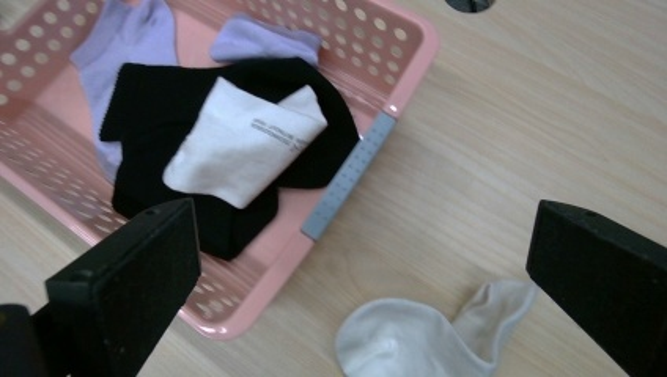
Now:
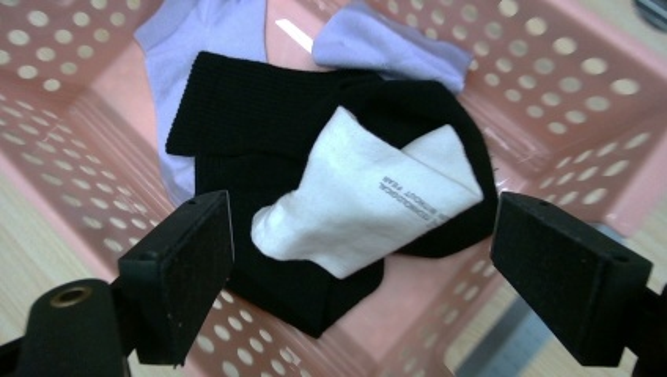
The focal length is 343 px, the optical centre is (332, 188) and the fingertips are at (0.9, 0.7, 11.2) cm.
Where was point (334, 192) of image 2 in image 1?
[217, 132]
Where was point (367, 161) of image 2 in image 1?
[240, 109]
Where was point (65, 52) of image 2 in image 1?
[10, 72]
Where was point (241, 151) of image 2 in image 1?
[156, 125]
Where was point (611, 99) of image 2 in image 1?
[400, 46]
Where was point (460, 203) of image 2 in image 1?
[309, 128]
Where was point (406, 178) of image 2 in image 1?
[269, 116]
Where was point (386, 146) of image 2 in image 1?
[252, 97]
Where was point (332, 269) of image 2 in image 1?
[231, 200]
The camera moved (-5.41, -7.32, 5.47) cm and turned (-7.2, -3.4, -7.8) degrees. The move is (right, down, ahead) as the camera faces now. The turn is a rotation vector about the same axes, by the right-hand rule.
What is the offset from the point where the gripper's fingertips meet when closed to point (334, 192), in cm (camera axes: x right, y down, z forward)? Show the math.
In image 1: (217, 132)
Lens distortion: small
With the camera's turn undone = (217, 132) rotated by (7.2, 3.4, 7.8) degrees = (248, 74)
Disparity in y = 74 - 192 = -118 px
Pixels from centre = 74 - 188 = -114 px
Depth = (focal length * move down - pixels from centre * move ahead) / disparity = (343 * (-7.32) - (-114) * 5.47) / (-118) = (-2510.76 - (-623.58)) / (-118) = -1887.18 / (-118) = 16.0 cm
Right of the camera = (x - centre x) * depth / focal length = (334 - 332) * 16.0 / 343 = 0.1 cm
Down from the camera = (y - centre y) * depth / focal length = (192 - 188) * 16.0 / 343 = 0.2 cm
From the fingertips = (right, down, depth) - fingertips = (0.1, 0.2, 16.0) - (0.9, 0.7, 11.2) = (-0.8, -0.5, 4.8) cm
Between the fingers? no
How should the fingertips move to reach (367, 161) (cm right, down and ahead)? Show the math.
In image 1: (240, 109)
Lens distortion: small
With the camera's turn undone = (240, 109) rotated by (7.2, 3.4, 7.8) degrees = (273, 53)
Disparity in y = 53 - 161 = -108 px
Pixels from centre = 53 - 188 = -135 px
Depth = (focal length * move down - pixels from centre * move ahead) / disparity = (343 * (-7.32) - (-135) * 5.47) / (-108) = (-2510.76 - (-738.45)) / (-108) = -1772.31 / (-108) = 16.4 cm
Right of the camera = (x - centre x) * depth / focal length = (367 - 332) * 16.4 / 343 = 1.7 cm
Down from the camera = (y - centre y) * depth / focal length = (161 - 188) * 16.4 / 343 = -1.3 cm
From the fingertips = (right, down, depth) - fingertips = (1.7, -1.3, 16.4) - (0.9, 0.7, 11.2) = (0.8, -2.0, 5.2) cm
Between the fingers? no
